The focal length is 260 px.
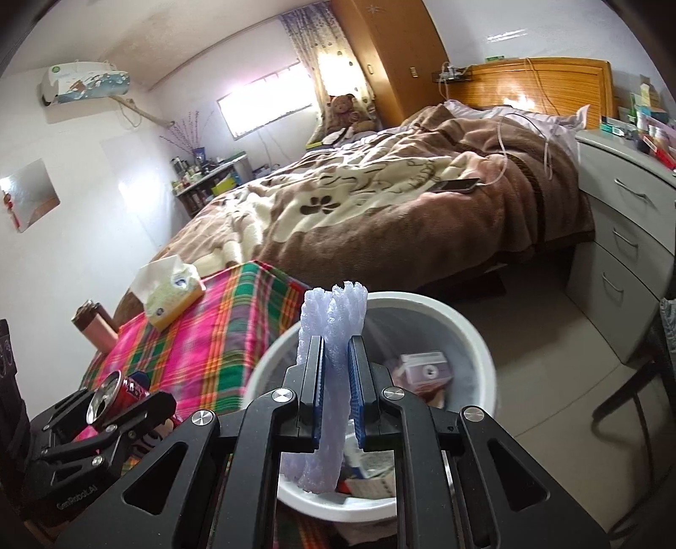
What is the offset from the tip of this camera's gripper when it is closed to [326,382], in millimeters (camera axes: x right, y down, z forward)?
(-3, 10, -16)

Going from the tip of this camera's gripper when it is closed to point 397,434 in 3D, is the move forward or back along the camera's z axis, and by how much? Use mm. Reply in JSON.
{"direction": "back", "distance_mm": 64}

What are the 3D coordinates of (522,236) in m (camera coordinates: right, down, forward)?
(0.475, -0.111, 0.514)

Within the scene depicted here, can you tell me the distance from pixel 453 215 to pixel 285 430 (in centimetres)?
57.3

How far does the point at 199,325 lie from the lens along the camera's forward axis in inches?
15.72

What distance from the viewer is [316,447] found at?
6.4cm

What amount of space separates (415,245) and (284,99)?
2470 millimetres

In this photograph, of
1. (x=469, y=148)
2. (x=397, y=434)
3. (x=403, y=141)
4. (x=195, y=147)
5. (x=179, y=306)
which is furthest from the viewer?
(x=195, y=147)

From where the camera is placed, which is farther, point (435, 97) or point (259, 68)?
point (259, 68)

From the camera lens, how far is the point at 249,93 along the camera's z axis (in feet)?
6.793

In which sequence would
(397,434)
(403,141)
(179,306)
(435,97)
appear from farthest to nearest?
(435,97), (403,141), (179,306), (397,434)

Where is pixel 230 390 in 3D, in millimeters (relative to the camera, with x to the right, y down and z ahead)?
(-115, 126, 266)

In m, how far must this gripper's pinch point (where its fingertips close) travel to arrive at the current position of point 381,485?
0.179

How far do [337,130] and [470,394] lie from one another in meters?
2.533

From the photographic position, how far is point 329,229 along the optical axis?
671mm

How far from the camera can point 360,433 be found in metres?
0.067

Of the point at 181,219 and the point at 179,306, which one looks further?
the point at 181,219

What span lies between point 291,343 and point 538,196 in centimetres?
67.8

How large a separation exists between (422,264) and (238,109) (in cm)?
263.3

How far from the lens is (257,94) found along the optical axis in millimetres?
2082

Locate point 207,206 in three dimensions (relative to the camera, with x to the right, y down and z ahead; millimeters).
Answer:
(-796, -479, 1506)

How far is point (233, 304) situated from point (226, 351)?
0.105 meters

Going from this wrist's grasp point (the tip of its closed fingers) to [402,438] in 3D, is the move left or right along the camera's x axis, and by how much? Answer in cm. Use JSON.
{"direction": "right", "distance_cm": 1.9}

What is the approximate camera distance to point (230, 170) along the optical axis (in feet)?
7.161

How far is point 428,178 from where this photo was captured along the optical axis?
71.9cm

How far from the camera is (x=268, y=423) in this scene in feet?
0.211
